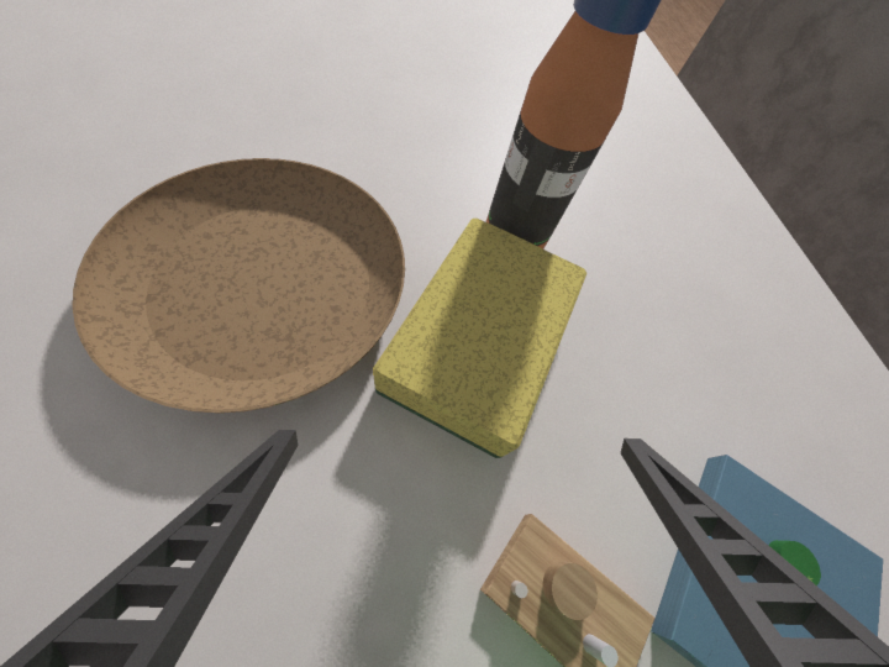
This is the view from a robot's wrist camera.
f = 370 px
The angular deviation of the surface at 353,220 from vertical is 59 degrees.
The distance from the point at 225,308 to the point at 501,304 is 15 cm.
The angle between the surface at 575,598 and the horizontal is 0 degrees.
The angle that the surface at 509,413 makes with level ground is 0 degrees.
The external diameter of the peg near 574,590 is 2 cm.
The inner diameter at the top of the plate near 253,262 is 16 cm.
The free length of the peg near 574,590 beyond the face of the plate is 1 cm.
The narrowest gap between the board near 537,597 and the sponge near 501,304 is 3 cm.
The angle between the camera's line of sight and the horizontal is 62 degrees.
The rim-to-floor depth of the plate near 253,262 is 2 cm.
